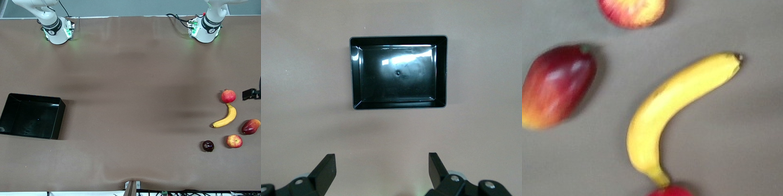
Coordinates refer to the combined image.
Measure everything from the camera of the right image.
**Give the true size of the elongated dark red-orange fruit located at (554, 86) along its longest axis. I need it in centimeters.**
approx. 11.5 cm

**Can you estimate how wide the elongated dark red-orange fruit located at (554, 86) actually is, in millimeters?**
approx. 66 mm

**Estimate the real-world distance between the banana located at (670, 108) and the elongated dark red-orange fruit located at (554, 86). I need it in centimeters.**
approx. 13.2 cm

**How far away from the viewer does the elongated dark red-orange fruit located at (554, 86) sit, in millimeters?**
approx. 410 mm

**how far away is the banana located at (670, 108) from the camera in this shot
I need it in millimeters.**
approx. 429 mm

